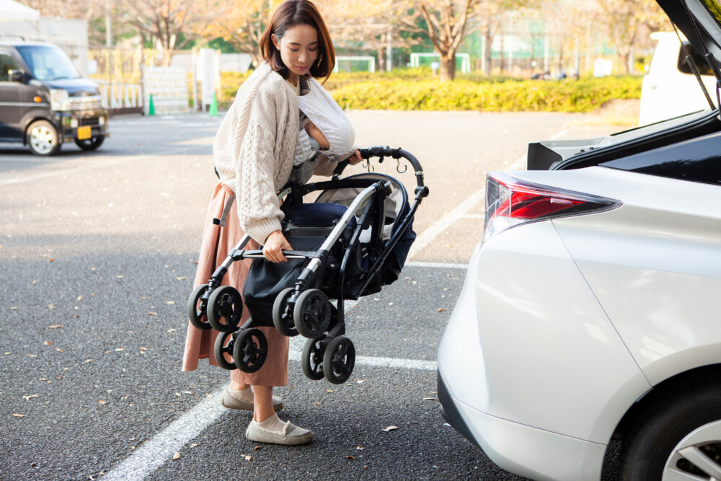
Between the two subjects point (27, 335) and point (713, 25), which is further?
point (27, 335)

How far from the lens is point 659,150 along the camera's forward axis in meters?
2.31

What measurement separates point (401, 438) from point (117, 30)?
5563cm

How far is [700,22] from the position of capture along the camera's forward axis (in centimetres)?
231

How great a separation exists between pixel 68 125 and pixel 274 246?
12580 millimetres

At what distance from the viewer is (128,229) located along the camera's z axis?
763cm

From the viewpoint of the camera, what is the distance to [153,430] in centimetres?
333

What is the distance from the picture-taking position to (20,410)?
3.53m

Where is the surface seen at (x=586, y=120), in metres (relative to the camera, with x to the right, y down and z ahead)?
(5.93, -3.16, 20.59)

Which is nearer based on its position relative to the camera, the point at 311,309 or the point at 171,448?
the point at 311,309

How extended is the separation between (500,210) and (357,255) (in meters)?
0.61

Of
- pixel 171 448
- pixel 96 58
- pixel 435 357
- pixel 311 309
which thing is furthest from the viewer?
pixel 96 58

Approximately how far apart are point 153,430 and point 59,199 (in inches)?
266

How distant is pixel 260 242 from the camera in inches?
107

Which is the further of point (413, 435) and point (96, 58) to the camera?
point (96, 58)

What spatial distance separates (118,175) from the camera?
451 inches

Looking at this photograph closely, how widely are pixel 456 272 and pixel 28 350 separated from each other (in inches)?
118

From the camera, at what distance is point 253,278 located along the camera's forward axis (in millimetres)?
2729

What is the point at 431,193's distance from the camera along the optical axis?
9.51m

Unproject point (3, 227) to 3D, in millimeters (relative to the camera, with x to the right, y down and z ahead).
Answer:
(-3508, -128, 7719)

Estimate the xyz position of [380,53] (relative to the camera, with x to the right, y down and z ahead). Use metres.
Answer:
(1.34, -12.70, 53.16)

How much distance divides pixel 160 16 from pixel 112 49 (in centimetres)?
1037

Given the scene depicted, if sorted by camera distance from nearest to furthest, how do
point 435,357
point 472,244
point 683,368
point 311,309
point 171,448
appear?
point 683,368, point 311,309, point 171,448, point 435,357, point 472,244
